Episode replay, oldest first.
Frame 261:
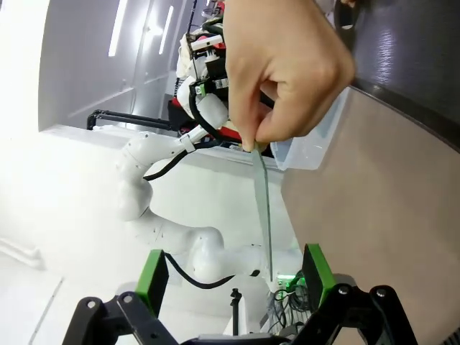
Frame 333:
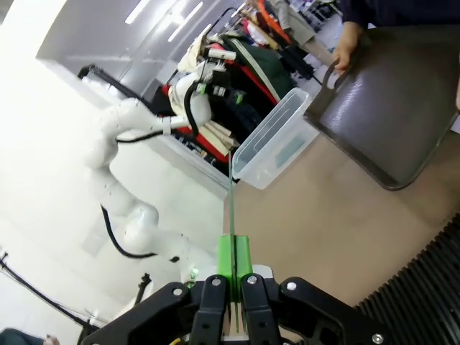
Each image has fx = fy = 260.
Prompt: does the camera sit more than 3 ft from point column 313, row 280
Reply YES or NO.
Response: NO

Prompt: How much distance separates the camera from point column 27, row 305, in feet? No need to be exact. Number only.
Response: 7

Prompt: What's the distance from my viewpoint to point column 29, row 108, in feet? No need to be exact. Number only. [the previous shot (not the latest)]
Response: 5

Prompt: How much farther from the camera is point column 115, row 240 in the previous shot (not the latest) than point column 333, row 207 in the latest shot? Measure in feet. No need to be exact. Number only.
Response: 5

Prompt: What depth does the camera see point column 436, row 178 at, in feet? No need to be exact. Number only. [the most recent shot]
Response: 1

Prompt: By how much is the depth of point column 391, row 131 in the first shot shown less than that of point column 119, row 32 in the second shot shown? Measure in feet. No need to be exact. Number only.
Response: 7

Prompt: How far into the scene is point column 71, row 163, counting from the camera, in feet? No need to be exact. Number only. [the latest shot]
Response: 6

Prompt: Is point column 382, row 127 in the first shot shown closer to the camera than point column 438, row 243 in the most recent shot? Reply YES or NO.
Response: NO

